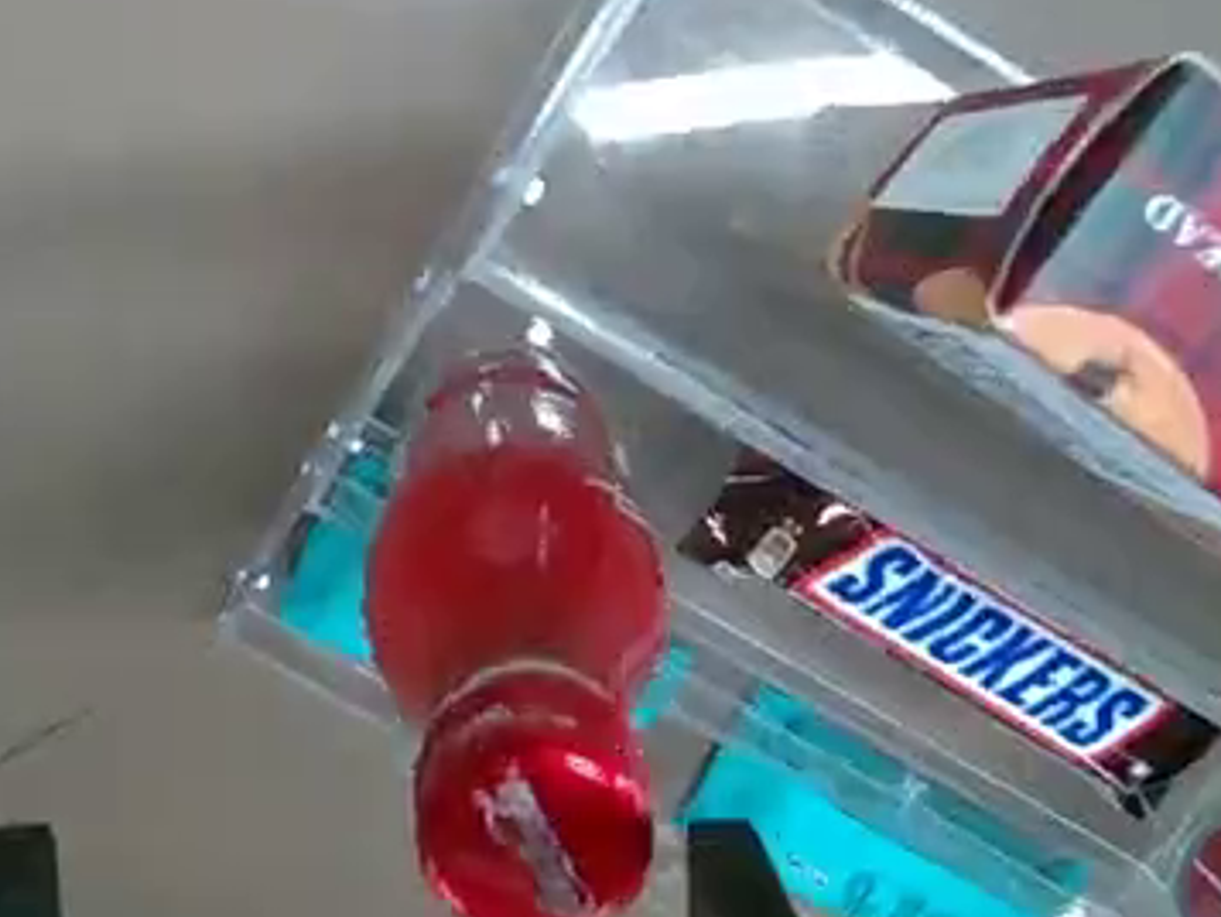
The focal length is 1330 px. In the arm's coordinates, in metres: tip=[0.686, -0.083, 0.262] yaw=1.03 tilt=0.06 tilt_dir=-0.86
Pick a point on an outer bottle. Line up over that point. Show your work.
Outer bottle: pixel (514, 552)
Going straight down, the gripper lands at: (403, 713)
Gap right in the image ≈ 0.016 m
Gap up in the image ≈ 0.021 m
Image right, in the arm's axes = (cos(yaw), sin(yaw)) = (cos(1.03), sin(1.03)) = (0.515, 0.857)
Image up, in the arm's axes = (-sin(yaw), cos(yaw)) = (-0.857, 0.515)
Move = gap right × image right + gap up × image up = 0.016 × (0.515, 0.857) + 0.021 × (-0.857, 0.515) = (-0.010, 0.025) m
Target = tip + move = (0.686, -0.083) + (-0.010, 0.025) = (0.676, -0.058) m
Length of the move = √((-0.010)² + 0.025²) = 0.027 m
Lined up already (within 0.02 m)? 0.027 ≥ 0.02, so no
